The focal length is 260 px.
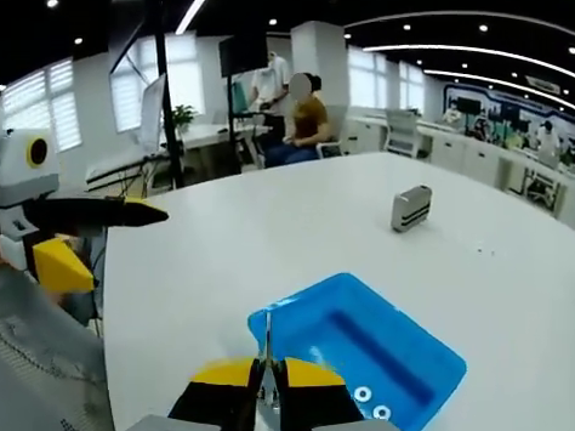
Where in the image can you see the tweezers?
(266, 362)

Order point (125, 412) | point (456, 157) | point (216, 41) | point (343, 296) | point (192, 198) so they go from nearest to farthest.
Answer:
1. point (125, 412)
2. point (343, 296)
3. point (192, 198)
4. point (456, 157)
5. point (216, 41)

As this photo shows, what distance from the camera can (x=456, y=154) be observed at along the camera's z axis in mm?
2030

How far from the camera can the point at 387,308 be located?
0.22 meters

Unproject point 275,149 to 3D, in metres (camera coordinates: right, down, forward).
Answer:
(-0.094, -0.569, 2.183)

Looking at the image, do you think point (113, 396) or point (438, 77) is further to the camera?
point (438, 77)

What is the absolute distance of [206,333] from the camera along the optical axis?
0.25 metres

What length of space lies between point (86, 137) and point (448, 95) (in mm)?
8209

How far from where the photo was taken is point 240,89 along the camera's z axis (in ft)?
5.70

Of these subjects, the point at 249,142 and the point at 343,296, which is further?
the point at 249,142

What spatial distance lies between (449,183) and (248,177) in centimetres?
66.7

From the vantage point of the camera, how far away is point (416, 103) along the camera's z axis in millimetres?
5611

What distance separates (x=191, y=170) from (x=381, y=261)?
2537 millimetres

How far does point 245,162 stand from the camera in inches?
100.07

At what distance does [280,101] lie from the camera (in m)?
2.34

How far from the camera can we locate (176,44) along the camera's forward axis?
3.23m

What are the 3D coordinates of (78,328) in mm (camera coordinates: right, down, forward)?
(-237, 125, 199)

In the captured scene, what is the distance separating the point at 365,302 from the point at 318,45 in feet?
12.79
